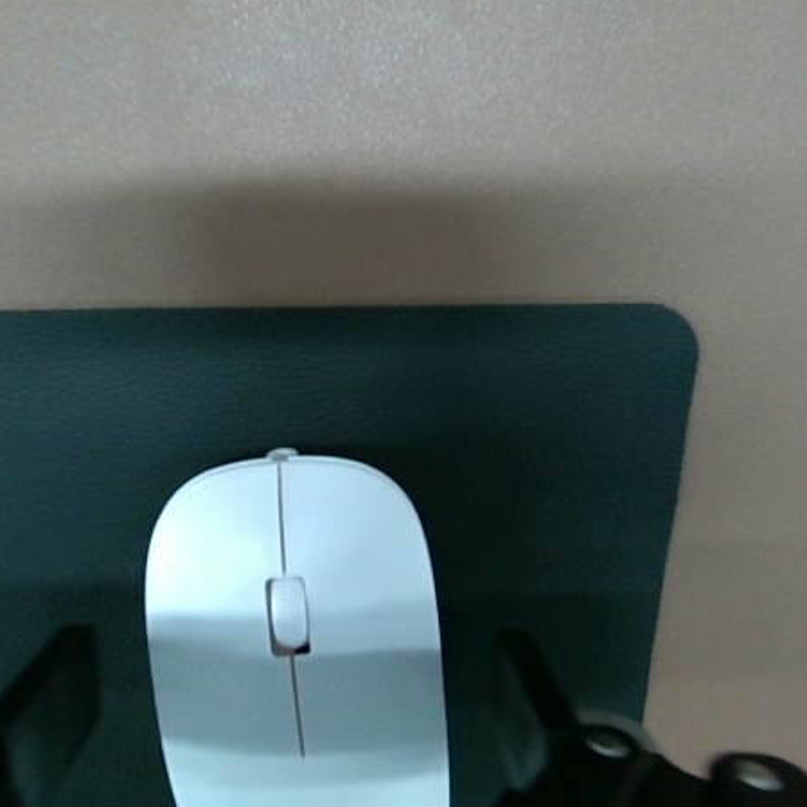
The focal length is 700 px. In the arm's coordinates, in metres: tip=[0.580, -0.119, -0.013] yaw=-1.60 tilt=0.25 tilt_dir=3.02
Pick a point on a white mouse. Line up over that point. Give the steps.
White mouse: at (293, 635)
Spot straight below the gripper: (296, 646)
Gap right in the image ~ 0.002 m
Gap up in the image ~ 0.023 m
Image right, in the arm's axes = (cos(yaw), sin(yaw)) = (cos(-1.60), sin(-1.60)) = (-0.029, -1.000)
Image up, in the arm's axes = (-sin(yaw), cos(yaw)) = (1.000, -0.029)
Move = gap right * image right + gap up * image up = 0.002 * (-0.029, -1.000) + 0.023 * (1.000, -0.029) = (0.023, -0.003) m
New position = tip + move = (0.580, -0.119) + (0.023, -0.003) = (0.603, -0.122) m
Length of the move = sqrt(0.023**2 + (-0.003)**2) = 0.023 m
Lined up before moving (within 0.02 m)? 0.023 >= 0.02, so no
